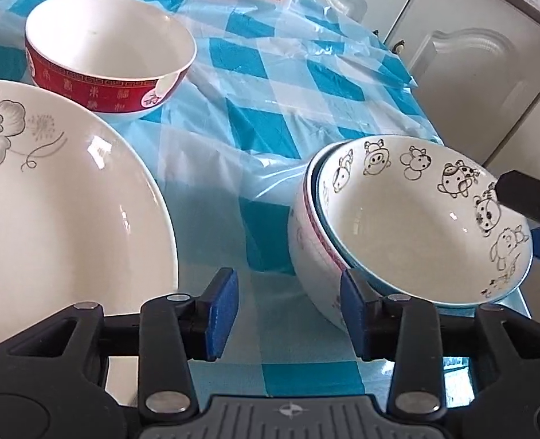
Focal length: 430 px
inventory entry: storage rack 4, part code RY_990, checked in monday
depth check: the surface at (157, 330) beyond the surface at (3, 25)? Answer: nope
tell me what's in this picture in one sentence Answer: a black gripper is over a table with a blue and white checked cover, with several white dishes on it, some with cartoon animal prints.
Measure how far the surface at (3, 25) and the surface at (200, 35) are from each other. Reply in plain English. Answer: Looks like 189 millimetres.
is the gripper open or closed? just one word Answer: open
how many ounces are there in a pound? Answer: there are 16 ounces in a pound.
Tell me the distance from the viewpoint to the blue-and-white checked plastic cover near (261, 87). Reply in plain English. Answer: Looks like 359 millimetres.
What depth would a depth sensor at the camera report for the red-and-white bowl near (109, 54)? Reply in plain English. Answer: The red-and-white bowl near (109, 54) sits about 272 millimetres away.
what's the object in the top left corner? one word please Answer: bowl
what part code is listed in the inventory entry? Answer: RY_990
